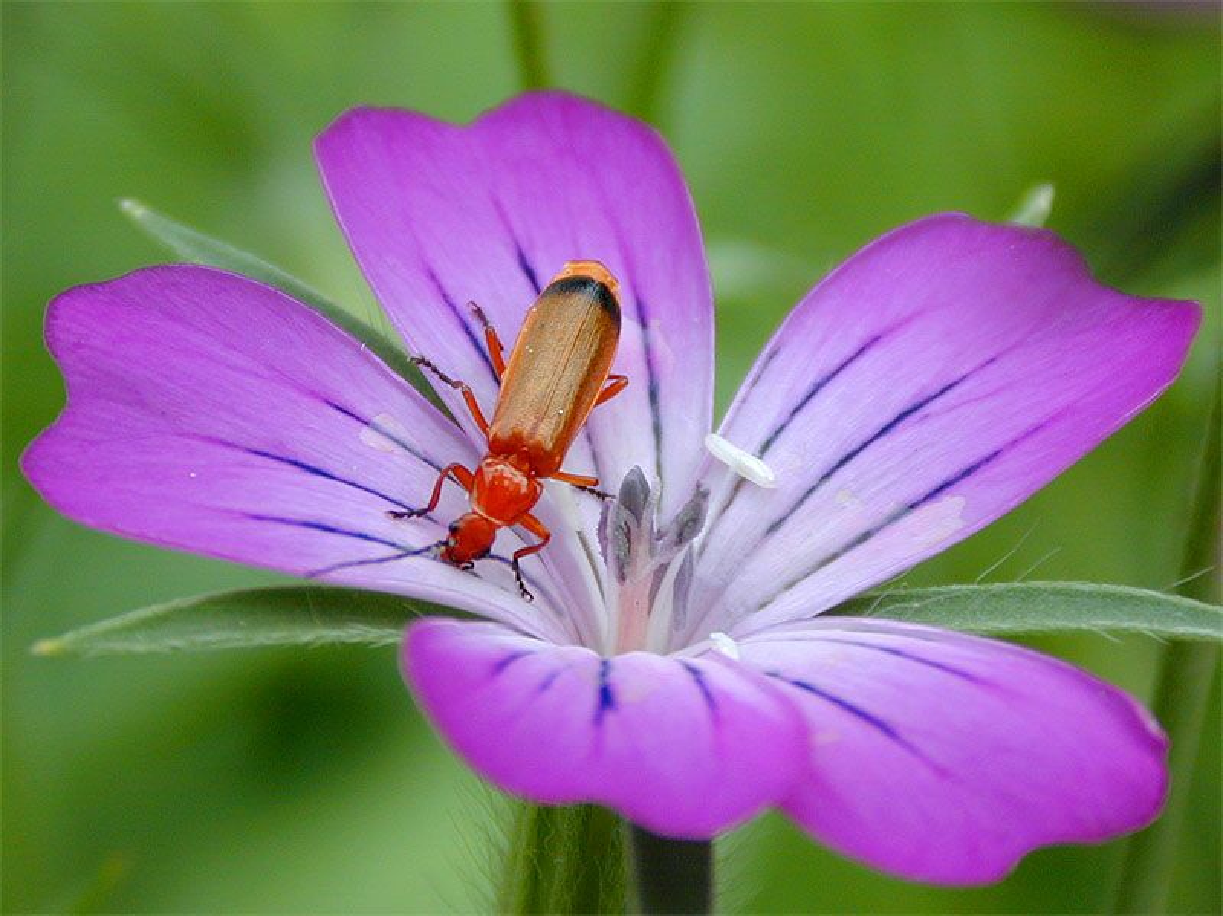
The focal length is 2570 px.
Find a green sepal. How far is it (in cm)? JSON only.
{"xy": [249, 623], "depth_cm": 7.1}
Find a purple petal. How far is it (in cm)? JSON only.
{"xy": [253, 441], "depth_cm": 7.9}
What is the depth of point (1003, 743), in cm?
7.1
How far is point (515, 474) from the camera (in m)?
0.08
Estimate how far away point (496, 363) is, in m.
0.09
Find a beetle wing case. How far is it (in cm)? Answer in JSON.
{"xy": [557, 367], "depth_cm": 8.4}
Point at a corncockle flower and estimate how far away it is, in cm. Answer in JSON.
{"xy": [694, 526], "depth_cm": 8.4}
